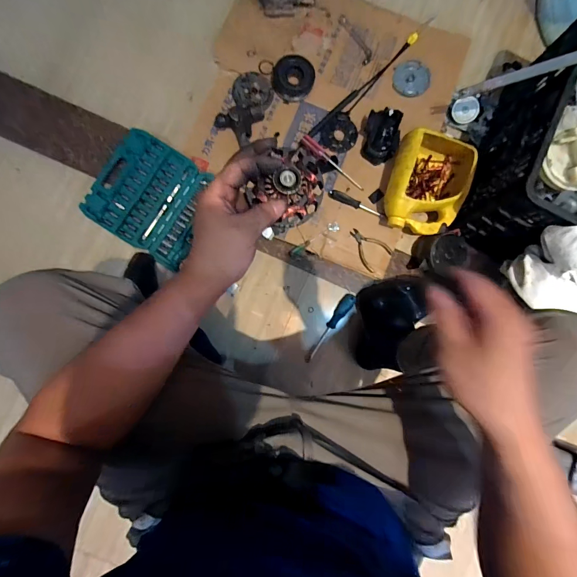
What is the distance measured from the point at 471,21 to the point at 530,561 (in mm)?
1215

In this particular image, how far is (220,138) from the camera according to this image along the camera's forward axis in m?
0.857

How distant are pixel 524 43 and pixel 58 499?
138.3 centimetres

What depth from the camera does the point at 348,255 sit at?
0.833 m

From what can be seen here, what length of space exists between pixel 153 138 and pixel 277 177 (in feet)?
2.176

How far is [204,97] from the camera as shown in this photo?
0.878 m

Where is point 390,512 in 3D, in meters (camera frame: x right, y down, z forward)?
(0.122, 0.268, 0.391)

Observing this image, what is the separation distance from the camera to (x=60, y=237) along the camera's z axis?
82.4cm

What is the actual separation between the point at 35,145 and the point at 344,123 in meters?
0.808

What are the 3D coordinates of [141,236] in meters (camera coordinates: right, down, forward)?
(-0.364, -0.129, 0.812)

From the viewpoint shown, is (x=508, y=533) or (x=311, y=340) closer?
(x=508, y=533)

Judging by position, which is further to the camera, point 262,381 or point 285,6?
point 285,6

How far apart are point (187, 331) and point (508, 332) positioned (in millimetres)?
285

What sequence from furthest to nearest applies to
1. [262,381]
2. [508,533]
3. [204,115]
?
1. [204,115]
2. [262,381]
3. [508,533]

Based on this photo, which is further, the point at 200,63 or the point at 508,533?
the point at 200,63

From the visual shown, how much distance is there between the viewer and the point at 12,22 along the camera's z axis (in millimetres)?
903

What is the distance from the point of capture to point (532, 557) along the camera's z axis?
0.254 metres

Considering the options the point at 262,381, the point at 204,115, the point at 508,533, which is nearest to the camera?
the point at 508,533

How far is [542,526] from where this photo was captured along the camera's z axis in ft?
0.815

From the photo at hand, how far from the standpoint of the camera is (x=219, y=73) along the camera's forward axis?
2.869 feet

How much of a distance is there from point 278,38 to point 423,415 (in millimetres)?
973

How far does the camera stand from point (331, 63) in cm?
88.5

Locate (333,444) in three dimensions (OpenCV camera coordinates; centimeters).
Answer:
(5.9, 20.3, 42.7)
